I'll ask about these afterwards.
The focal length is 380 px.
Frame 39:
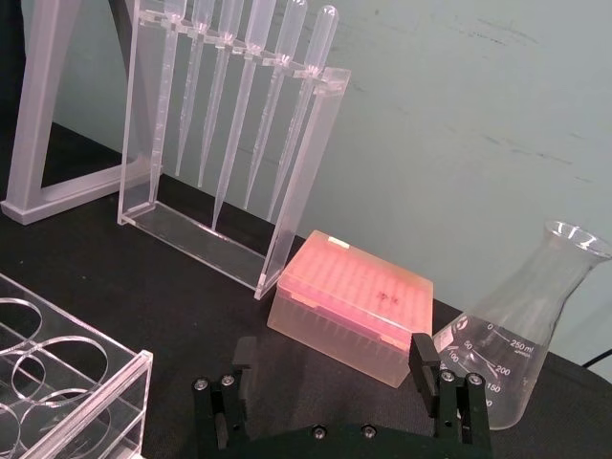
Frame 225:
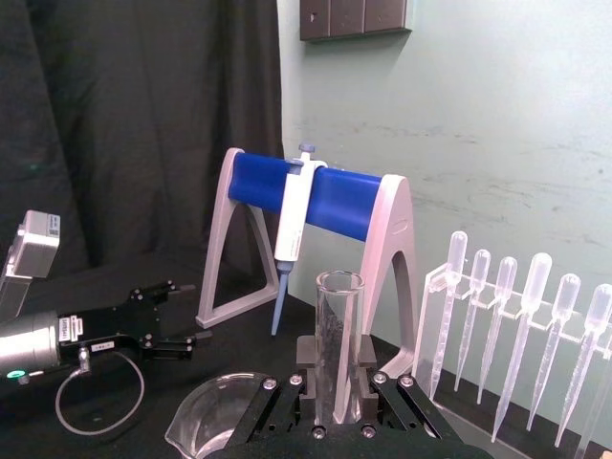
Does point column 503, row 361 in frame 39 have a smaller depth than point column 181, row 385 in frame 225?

Yes

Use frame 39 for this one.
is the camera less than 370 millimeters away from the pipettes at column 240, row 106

Yes

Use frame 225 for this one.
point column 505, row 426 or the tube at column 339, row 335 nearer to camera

The tube at column 339, row 335

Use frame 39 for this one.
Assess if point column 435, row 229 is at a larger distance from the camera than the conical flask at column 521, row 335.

Yes

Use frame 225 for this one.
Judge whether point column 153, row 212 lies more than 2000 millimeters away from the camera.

No

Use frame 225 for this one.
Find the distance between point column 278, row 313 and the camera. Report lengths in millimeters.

Roughly 475 millimeters

